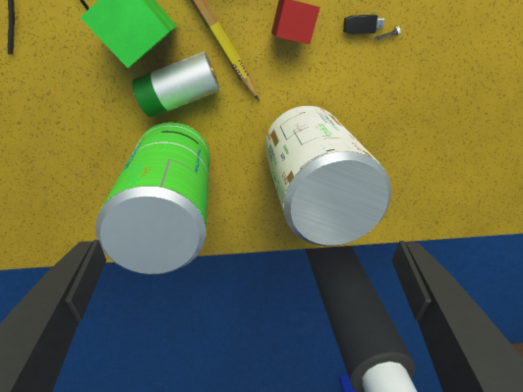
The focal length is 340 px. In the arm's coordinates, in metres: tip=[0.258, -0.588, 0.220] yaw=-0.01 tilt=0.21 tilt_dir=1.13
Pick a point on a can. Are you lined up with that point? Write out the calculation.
Can: pixel (158, 202)
Where the gripper would land: (230, 93)
Gap right in the image ≈ -0.046 m
Gap up in the image ≈ -0.032 m
Image right, in the arm's axes = (cos(yaw), sin(yaw)) = (cos(-0.01), sin(-0.01)) = (1.000, -0.010)
Image up, in the arm's axes = (-sin(yaw), cos(yaw)) = (0.010, 1.000)
Move = gap right · image right + gap up · image up = -0.046 · (1.000, -0.010) + (-0.032) · (0.010, 1.000) = (-0.046, -0.032) m
New position = tip + move = (0.258, -0.588) + (-0.046, -0.032) = (0.212, -0.620) m
Distance to move = √((-0.046)² + (-0.032)²) = 0.056 m
Lined up (within 0.02 m)? 0.056 ≥ 0.02, so no
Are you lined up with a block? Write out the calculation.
Block: pixel (129, 21)
Where the gripper would land: (230, 93)
Gap right in the image ≈ -0.066 m
Gap up in the image ≈ 0.061 m
Image right, in the arm's axes = (cos(yaw), sin(yaw)) = (cos(-0.01), sin(-0.01)) = (1.000, -0.010)
Image up, in the arm's axes = (-sin(yaw), cos(yaw)) = (0.010, 1.000)
Move = gap right · image right + gap up · image up = -0.066 · (1.000, -0.010) + 0.061 · (0.010, 1.000) = (-0.065, 0.062) m
New position = tip + move = (0.258, -0.588) + (-0.065, 0.062) = (0.193, -0.526) m
Distance to move = √((-0.065)² + 0.062²) = 0.090 m
Lined up (within 0.02 m)? 0.090 ≥ 0.02, so no
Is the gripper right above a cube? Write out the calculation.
Cube: pixel (295, 21)
Where the gripper would land: (230, 93)
Gap right in the image ≈ 0.048 m
Gap up in the image ≈ 0.060 m
Image right, in the arm's axes = (cos(yaw), sin(yaw)) = (cos(-0.01), sin(-0.01)) = (1.000, -0.010)
Image up, in the arm's axes = (-sin(yaw), cos(yaw)) = (0.010, 1.000)
Move = gap right · image right + gap up · image up = 0.048 · (1.000, -0.010) + 0.060 · (0.010, 1.000) = (0.049, 0.060) m
New position = tip + move = (0.258, -0.588) + (0.049, 0.060) = (0.307, -0.528) m
Distance to move = √(0.049² + 0.060²) = 0.077 m
Lined up (within 0.02 m)? 0.077 ≥ 0.02, so no
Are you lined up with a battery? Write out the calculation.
Battery: pixel (176, 84)
Where the gripper would land: (230, 93)
Gap right in the image ≈ -0.041 m
Gap up in the image ≈ 0.016 m
Image right, in the arm's axes = (cos(yaw), sin(yaw)) = (cos(-0.01), sin(-0.01)) = (1.000, -0.010)
Image up, in the arm's axes = (-sin(yaw), cos(yaw)) = (0.010, 1.000)
Move = gap right · image right + gap up · image up = -0.041 · (1.000, -0.010) + 0.016 · (0.010, 1.000) = (-0.041, 0.016) m
New position = tip + move = (0.258, -0.588) + (-0.041, 0.016) = (0.217, -0.572) m
Distance to move = √((-0.041)² + 0.016²) = 0.044 m
Lined up (within 0.02 m)? 0.044 ≥ 0.02, so no
